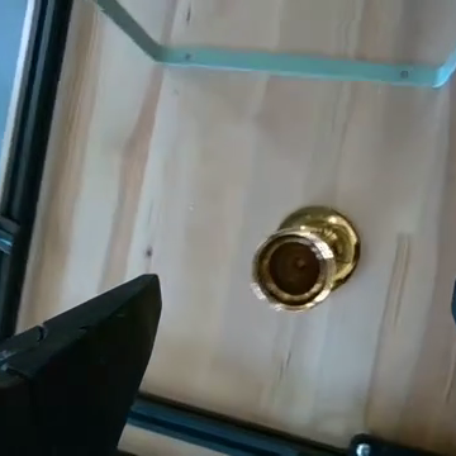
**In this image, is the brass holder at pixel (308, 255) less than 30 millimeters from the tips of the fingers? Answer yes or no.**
no

